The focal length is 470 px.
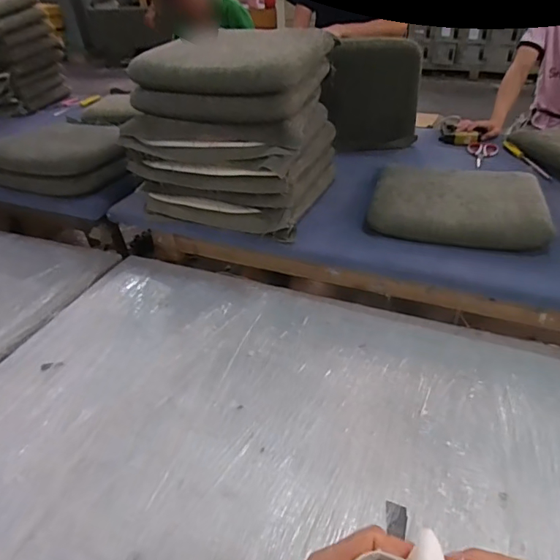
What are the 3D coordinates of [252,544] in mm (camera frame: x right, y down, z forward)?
(-43, 419, 739)

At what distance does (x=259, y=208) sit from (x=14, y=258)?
81.3 cm

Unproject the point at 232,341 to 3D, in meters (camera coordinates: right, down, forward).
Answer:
(-0.113, 0.146, 1.119)

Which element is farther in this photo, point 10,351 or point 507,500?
point 10,351

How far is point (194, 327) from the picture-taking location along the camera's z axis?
1.16 metres

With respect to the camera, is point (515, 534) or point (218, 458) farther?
point (218, 458)

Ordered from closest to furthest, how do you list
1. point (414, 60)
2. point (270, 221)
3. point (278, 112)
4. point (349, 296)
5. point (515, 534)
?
point (515, 534) → point (278, 112) → point (270, 221) → point (414, 60) → point (349, 296)

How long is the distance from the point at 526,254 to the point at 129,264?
109.4 cm

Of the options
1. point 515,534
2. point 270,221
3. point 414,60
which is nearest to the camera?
point 515,534

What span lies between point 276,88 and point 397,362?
2.194 ft

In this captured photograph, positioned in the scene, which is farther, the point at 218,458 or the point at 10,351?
the point at 10,351

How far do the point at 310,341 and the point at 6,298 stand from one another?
847mm

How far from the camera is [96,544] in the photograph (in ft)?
2.48

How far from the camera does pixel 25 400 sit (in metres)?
1.00

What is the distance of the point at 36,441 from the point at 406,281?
0.91m

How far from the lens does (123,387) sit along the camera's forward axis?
1017 mm

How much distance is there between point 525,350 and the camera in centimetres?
104.0

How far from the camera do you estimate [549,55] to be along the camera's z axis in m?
1.78

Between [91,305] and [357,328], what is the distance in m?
0.71

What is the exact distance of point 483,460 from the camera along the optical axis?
835 mm

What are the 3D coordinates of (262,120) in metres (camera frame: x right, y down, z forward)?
(-0.040, -0.368, 1.078)

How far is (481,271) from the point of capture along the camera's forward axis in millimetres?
1132

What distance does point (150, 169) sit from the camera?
122.7 centimetres
